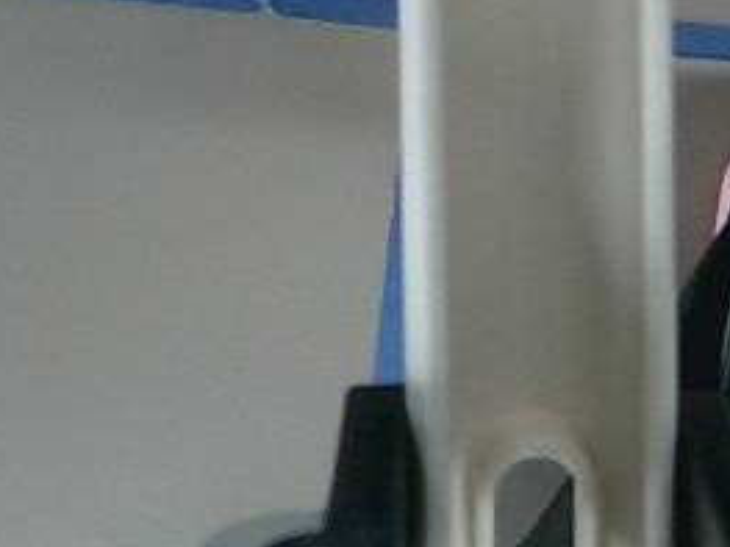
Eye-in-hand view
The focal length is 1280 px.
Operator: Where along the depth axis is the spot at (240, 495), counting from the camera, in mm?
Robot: around 339 mm
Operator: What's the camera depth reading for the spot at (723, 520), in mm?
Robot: around 125 mm
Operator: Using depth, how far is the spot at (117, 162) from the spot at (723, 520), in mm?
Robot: around 207 mm
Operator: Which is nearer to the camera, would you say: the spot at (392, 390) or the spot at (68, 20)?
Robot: the spot at (392, 390)
